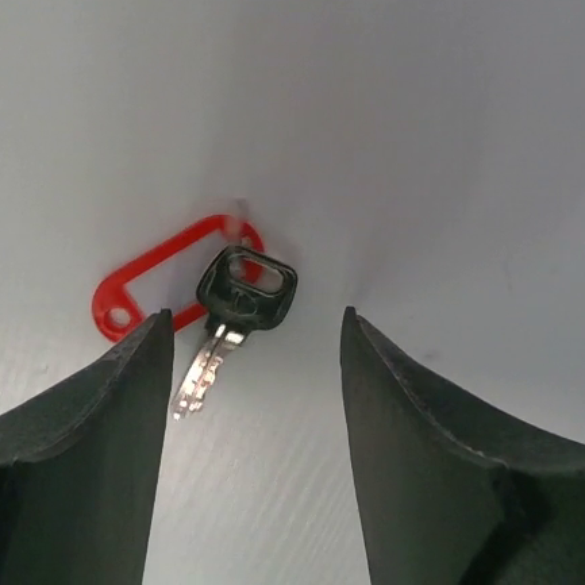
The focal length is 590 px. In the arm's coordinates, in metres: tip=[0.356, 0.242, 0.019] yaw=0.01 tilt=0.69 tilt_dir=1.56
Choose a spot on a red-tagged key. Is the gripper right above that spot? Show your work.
Red-tagged key: pixel (119, 315)
Going straight down, the gripper lands at: (254, 319)
Offset right in the picture ≈ -0.037 m
Offset up in the picture ≈ 0.000 m
Picture right, in the arm's axes = (cos(yaw), sin(yaw)) = (cos(0.01), sin(0.01)) = (1.000, 0.010)
Picture up, in the arm's axes = (-sin(yaw), cos(yaw)) = (-0.010, 1.000)
Move = offset right × picture right + offset up × picture up = -0.037 × (1.000, 0.010) + 0.000 × (-0.010, 1.000) = (-0.037, 0.000) m
Goal = tip + move = (0.356, 0.242) + (-0.037, 0.000) = (0.319, 0.242) m
Distance to move = √((-0.037)² + 0.000²) = 0.037 m
Lined up (within 0.02 m)? 0.037 ≥ 0.02, so no
